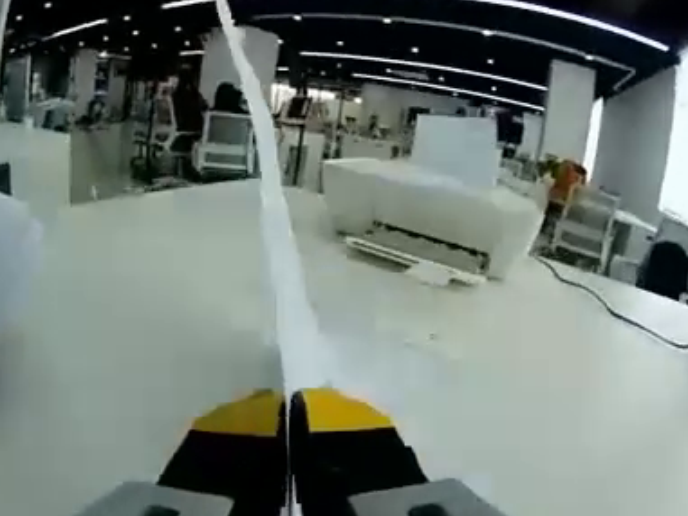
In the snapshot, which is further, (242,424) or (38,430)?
(38,430)

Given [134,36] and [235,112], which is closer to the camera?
[235,112]

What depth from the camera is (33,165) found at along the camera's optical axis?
1.474 metres

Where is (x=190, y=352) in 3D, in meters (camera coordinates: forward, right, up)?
(0.338, -0.144, -0.094)

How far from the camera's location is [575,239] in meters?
2.625

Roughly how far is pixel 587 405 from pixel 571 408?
30 mm

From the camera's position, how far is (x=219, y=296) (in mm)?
449

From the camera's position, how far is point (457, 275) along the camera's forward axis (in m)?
0.621

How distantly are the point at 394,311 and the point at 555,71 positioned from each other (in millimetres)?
5618

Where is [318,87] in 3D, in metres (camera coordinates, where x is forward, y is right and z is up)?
(5.173, -0.324, 2.489)

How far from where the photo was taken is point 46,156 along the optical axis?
4.992ft

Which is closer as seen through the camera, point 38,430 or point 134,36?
point 38,430

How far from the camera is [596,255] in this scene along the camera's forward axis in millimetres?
2554

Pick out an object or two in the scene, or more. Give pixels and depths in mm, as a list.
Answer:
- counter (580, 396): 364 mm

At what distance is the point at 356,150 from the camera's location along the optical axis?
5.336 m

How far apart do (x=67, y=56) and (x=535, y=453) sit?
6.050 metres

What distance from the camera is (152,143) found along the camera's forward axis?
132.87 inches

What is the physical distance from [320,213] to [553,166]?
8.785 ft
